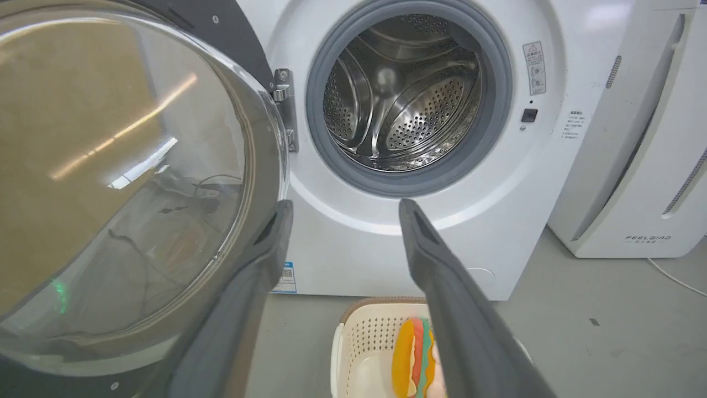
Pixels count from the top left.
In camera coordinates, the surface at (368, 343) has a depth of 56 centimeters.
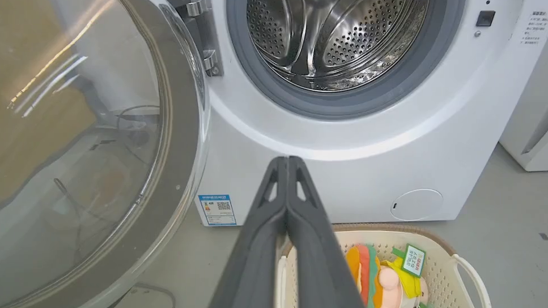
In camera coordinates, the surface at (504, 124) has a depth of 46 centimeters.
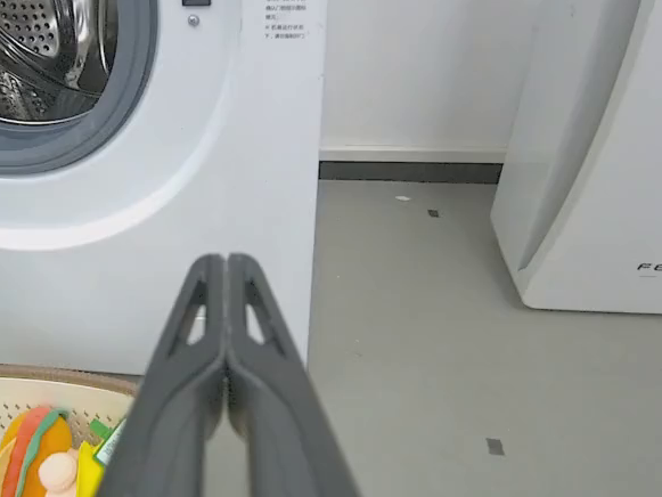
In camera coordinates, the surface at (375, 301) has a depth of 86 centimeters.
